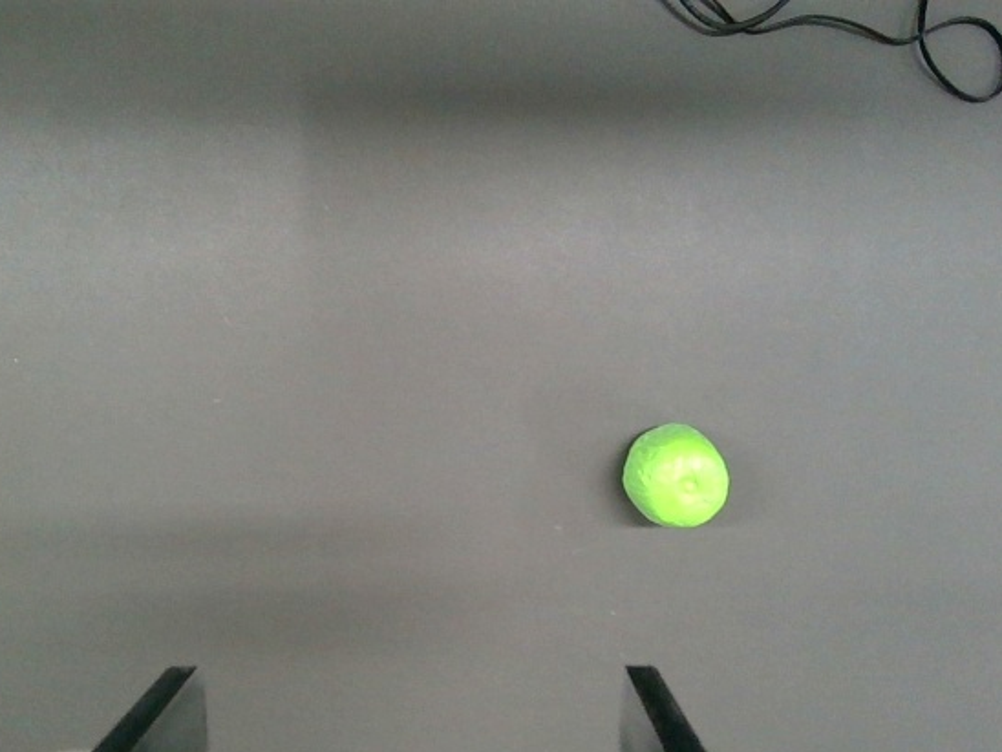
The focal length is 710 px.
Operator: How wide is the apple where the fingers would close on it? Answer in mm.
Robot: 80 mm
